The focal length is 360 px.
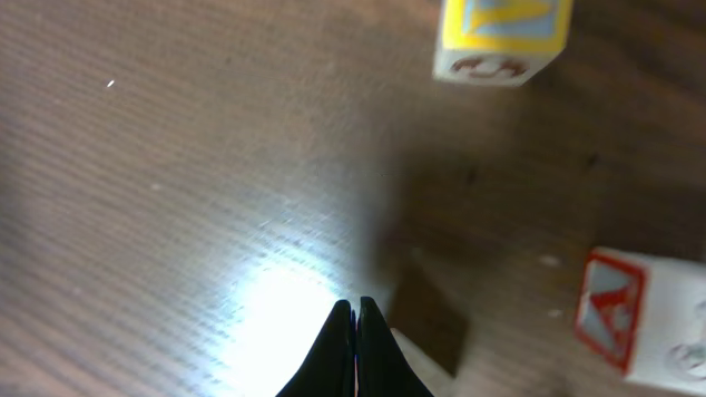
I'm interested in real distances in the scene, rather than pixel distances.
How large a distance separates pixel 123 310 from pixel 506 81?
16.5cm

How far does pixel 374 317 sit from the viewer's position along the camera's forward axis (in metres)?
0.08

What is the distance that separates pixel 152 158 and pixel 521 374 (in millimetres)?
156

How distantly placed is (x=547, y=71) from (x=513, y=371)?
0.10 meters

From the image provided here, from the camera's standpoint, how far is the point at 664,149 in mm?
116

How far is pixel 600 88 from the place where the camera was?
117 mm

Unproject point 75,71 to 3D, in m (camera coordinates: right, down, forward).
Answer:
(-0.110, -0.050, 0.140)

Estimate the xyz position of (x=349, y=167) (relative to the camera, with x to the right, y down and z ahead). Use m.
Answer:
(-0.001, -0.011, 0.128)

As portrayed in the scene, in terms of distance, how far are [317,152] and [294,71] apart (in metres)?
0.03

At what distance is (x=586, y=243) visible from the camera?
0.12 meters

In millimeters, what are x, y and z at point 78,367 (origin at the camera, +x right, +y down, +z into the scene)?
(-113, 69, 146)

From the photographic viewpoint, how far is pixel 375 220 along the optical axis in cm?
12.8

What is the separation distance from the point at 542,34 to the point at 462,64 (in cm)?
2.1

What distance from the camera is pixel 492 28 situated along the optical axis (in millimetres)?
92

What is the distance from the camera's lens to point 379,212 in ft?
0.42

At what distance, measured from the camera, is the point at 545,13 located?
0.09 meters

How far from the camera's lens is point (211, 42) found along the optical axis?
133mm

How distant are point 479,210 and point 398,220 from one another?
0.03 metres

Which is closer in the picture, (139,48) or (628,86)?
(628,86)
